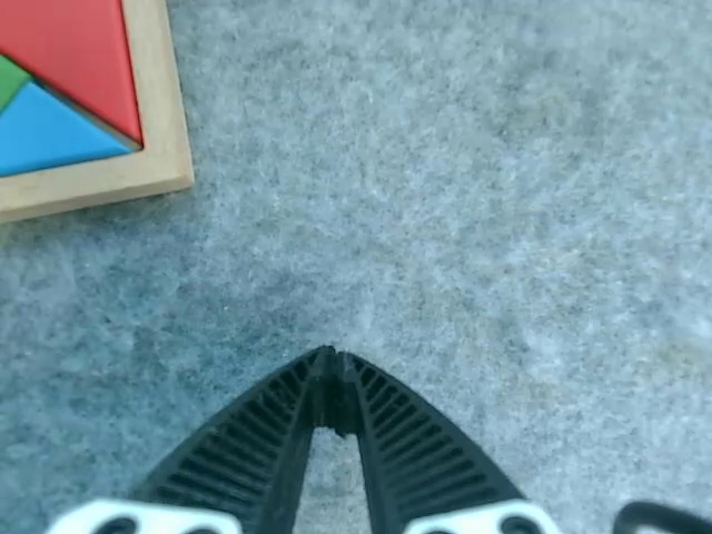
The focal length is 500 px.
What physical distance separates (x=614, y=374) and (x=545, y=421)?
0.023m

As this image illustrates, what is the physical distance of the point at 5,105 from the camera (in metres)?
0.134

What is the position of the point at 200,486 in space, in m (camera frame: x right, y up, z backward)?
(-0.028, -0.037, -0.084)

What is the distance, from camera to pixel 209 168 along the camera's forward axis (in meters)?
0.143

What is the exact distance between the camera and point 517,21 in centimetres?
15.1

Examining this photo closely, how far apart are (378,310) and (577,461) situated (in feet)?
0.220

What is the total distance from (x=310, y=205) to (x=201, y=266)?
35 mm

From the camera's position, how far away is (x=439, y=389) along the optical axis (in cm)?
13.8

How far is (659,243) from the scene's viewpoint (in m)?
0.144

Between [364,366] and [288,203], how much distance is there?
0.053m

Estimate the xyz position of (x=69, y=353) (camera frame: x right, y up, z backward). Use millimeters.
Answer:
(-80, -23, -135)

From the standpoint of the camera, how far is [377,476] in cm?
8.6

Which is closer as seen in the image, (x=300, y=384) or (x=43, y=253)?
(x=300, y=384)

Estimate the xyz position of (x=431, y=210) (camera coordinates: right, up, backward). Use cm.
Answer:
(1.8, 1.6, -14.3)

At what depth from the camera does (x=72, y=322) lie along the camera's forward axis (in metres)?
0.136

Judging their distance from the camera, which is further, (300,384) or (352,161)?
(352,161)

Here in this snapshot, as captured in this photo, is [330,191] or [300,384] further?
[330,191]

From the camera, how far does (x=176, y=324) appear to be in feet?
0.450

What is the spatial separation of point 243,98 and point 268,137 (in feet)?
0.046

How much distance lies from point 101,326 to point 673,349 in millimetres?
157

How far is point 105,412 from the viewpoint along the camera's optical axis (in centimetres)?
13.3
